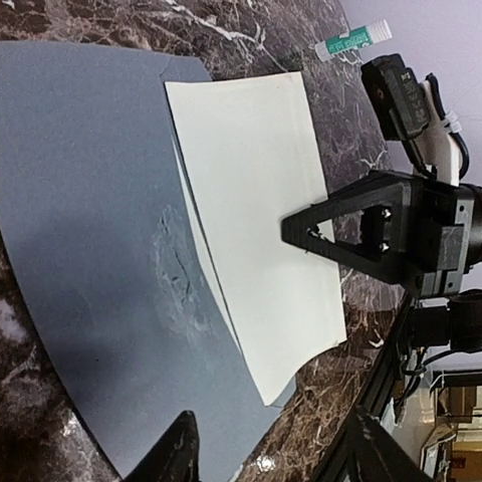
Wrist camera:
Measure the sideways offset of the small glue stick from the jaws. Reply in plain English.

Measured sideways from the fingers, the position of the small glue stick is 99 mm to the right.

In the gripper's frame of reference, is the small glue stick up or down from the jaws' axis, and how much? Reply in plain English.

To bring the jaws onto the small glue stick vertically in the wrist view, the gripper should travel 161 mm up.

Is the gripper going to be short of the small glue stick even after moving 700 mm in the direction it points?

No.

